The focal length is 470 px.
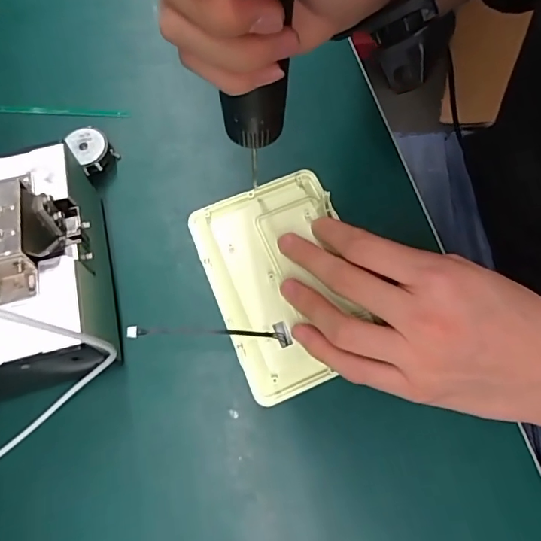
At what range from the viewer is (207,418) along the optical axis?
0.31 meters

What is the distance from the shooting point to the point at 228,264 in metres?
0.32

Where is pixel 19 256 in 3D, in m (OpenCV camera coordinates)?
(-0.125, -0.008, 0.232)

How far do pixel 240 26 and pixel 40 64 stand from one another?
1.105 ft

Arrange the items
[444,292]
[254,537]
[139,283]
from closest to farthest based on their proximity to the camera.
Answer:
[444,292] < [254,537] < [139,283]

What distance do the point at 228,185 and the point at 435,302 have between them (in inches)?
6.67

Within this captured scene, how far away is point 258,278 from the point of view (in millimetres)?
315

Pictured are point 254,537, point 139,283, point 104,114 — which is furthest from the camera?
point 104,114

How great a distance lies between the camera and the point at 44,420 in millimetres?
303

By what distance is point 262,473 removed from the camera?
0.990 feet

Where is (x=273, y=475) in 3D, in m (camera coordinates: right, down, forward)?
(0.000, 0.113, 0.301)

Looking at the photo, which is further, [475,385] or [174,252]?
[174,252]

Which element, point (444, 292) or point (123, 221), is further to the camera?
point (123, 221)

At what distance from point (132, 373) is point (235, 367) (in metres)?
0.07

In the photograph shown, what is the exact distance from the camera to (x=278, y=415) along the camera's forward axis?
0.31m

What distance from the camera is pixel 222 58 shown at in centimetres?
17.2

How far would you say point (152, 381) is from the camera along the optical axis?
0.31m

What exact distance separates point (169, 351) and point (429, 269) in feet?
0.55

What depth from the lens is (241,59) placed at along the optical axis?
17.1 centimetres

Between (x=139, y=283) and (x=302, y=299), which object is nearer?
(x=302, y=299)

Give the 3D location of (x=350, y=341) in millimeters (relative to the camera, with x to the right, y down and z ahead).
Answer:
(43, 35, 273)

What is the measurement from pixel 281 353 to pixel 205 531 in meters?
0.10

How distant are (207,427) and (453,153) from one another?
0.38 metres
